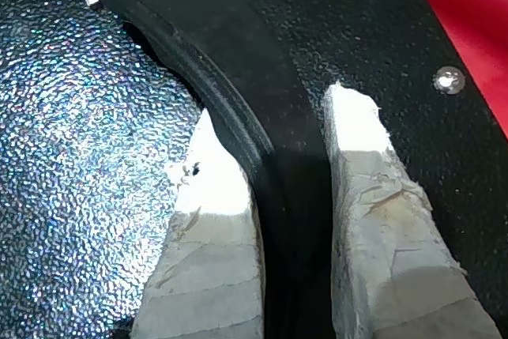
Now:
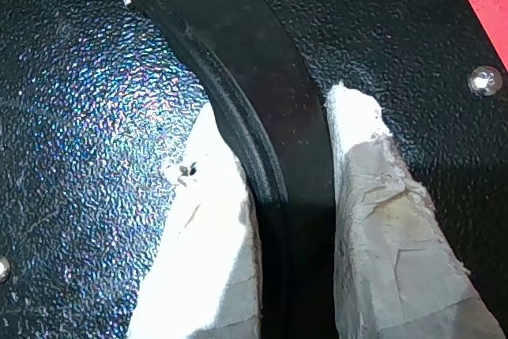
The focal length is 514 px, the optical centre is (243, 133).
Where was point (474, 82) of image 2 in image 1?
[439, 82]
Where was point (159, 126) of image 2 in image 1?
[131, 132]
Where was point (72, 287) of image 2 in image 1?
[42, 306]
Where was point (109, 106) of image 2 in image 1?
[74, 112]
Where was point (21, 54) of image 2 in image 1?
out of view
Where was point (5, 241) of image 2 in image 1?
out of view
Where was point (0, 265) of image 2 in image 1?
out of view
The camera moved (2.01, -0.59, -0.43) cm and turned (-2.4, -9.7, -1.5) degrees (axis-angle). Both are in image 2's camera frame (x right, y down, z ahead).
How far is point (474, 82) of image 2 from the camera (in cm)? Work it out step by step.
Match in image 1: (439, 82)
Lens distortion: small
With the camera's turn undone = (439, 82) rotated by (2.4, 9.7, 1.5) degrees = (550, 62)
Shift in x = 550 - 474 = 76 px
Pixels from centre = 550 - 243 = 307 px
Depth = (focal length * move right - pixels from centre * move ahead) / shift = (514 * 2.01 - 307 * (-0.43)) / 76 = (1033.14 - (-132.01)) / 76 = 1165.15 / 76 = 15.3 cm
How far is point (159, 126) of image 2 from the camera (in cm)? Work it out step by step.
Match in image 1: (131, 132)
Lens distortion: small
With the camera's turn undone = (131, 132) rotated by (2.4, 9.7, 1.5) degrees = (220, 109)
Shift in x = 220 - 159 = 61 px
Pixels from centre = 220 - 243 = -23 px
Depth = (focal length * move right - pixels from centre * move ahead) / shift = (514 * 2.01 - (-23) * (-0.43)) / 61 = (1033.14 - 9.89) / 61 = 1023.25 / 61 = 16.8 cm
